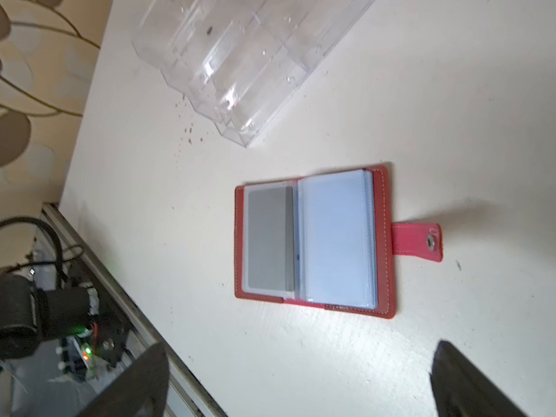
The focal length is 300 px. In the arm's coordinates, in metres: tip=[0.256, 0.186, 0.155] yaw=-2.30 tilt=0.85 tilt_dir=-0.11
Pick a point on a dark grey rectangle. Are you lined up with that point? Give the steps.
Dark grey rectangle: pixel (271, 240)
Going straight down, the gripper lands at: (408, 304)
Error right in the picture ≈ -0.115 m
Error up in the picture ≈ 0.042 m
Picture right, in the arm's axes = (cos(yaw), sin(yaw)) = (cos(-2.30), sin(-2.30)) = (-0.666, -0.746)
Picture up, in the arm's axes = (-sin(yaw), cos(yaw)) = (0.746, -0.666)
Move = error right × picture right + error up × picture up = -0.115 × (-0.666, -0.746) + 0.042 × (0.746, -0.666) = (0.108, 0.058) m
New position = tip + move = (0.256, 0.186) + (0.108, 0.058) = (0.364, 0.244) m
Length of the move = √(0.108² + 0.058²) = 0.123 m
Lined up (within 0.02 m)? 0.123 ≥ 0.02, so no
